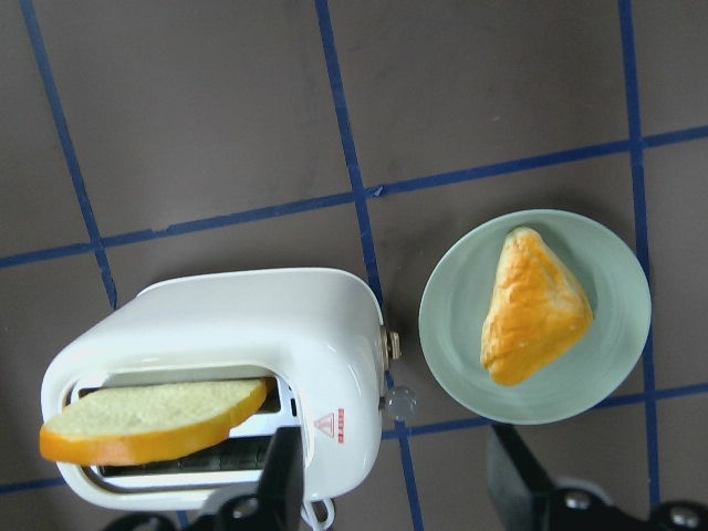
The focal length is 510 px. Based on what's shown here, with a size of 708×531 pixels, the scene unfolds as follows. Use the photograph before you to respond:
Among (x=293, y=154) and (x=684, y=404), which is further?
(x=684, y=404)

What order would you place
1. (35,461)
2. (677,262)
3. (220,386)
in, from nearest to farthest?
(220,386), (677,262), (35,461)

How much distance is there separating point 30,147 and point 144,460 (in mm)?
341

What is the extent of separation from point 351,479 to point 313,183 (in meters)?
0.244

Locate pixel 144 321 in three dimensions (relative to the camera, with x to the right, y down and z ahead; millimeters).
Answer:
(-150, 41, 355)

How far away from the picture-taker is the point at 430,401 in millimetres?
496

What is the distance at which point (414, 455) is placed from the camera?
1.676 ft

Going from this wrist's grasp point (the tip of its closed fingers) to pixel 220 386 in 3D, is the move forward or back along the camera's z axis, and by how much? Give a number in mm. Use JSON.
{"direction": "forward", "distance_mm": 155}

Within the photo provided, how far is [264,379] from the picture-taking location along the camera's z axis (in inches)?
13.04

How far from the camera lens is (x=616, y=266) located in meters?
0.440

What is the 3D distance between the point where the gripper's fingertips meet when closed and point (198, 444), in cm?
14.0

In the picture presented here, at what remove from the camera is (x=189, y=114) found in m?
0.440

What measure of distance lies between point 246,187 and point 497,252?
9.04 inches

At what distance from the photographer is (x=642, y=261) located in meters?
0.454

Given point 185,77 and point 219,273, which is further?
point 219,273

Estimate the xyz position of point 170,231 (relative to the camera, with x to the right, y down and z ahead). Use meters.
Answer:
(-0.173, -0.028, 0.466)

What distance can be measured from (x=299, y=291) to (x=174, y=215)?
5.98 inches

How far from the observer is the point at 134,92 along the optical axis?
0.437 m

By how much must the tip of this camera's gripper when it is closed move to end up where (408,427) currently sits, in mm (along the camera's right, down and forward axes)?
(37, 103, 344)

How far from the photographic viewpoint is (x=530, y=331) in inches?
16.66

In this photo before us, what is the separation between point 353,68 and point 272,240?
6.49 inches

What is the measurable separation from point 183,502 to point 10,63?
1.278ft

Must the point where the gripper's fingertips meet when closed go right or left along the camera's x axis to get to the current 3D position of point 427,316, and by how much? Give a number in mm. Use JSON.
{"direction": "right", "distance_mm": 49}

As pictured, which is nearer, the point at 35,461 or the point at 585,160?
the point at 585,160

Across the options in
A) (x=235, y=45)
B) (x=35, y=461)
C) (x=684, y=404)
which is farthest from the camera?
(x=35, y=461)

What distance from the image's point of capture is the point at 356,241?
1.515 ft

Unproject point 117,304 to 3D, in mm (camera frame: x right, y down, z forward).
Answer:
(-231, 41, 487)
